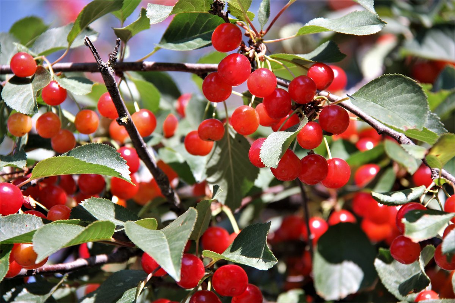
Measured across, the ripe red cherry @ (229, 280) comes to 2 centimetres.
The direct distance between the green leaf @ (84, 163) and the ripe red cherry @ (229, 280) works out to 10 centimetres.
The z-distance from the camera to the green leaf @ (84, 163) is 33 centimetres.
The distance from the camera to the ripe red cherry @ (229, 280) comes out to 33 centimetres.
